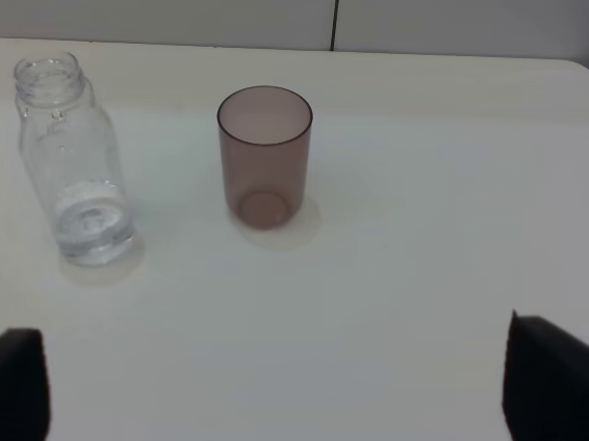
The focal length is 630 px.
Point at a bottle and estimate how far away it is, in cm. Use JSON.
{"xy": [71, 162], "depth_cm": 41.9}
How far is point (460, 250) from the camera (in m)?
0.51
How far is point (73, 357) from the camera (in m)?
0.45
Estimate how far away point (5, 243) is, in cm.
51.1
